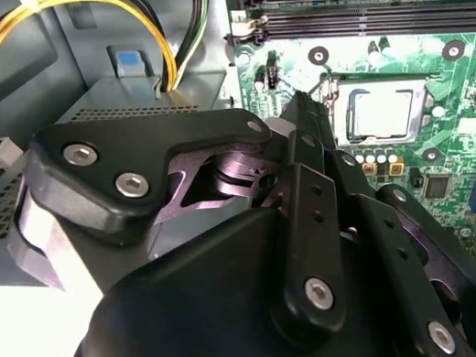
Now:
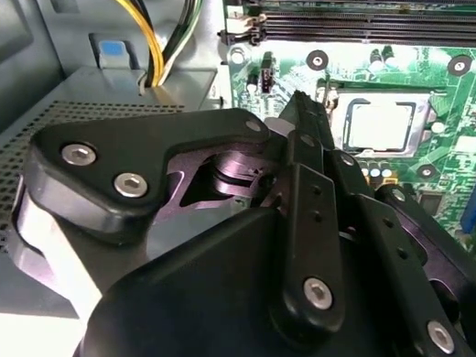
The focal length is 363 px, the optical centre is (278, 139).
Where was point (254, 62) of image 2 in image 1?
[260, 62]
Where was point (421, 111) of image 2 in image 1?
[418, 97]
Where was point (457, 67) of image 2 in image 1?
[451, 52]
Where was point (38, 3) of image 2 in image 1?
[60, 21]
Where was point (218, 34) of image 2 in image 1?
[224, 38]
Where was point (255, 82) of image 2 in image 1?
[262, 80]
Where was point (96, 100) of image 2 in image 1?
[117, 106]
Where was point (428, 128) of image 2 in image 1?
[428, 113]
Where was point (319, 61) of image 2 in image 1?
[320, 56]
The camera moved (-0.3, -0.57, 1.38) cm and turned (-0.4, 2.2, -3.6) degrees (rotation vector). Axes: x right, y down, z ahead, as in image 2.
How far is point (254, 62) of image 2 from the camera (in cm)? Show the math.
In image 1: (260, 62)
Lens distortion: small
With the camera's turn undone = (260, 62) rotated by (0.4, -2.2, 3.6) degrees = (251, 58)
Disparity in y = 58 - 62 = -4 px, too small to triangulate
Depth by eye: about 20.1 cm
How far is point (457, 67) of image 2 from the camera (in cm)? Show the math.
In image 1: (451, 52)
Lens distortion: small
With the camera's turn undone = (451, 52) rotated by (0.4, -2.2, 3.6) degrees = (440, 61)
Disparity in x = 440 - 457 = -17 px
Pixels from centre = 440 - 278 = 162 px
Depth = (focal length * move right - pixels from centre * move ahead) / disparity = (363 * (-0.3) - 162 * 1.38) / (-17) = (-108.9 - 223.56) / (-17) = -332.46 / (-17) = 19.6 cm
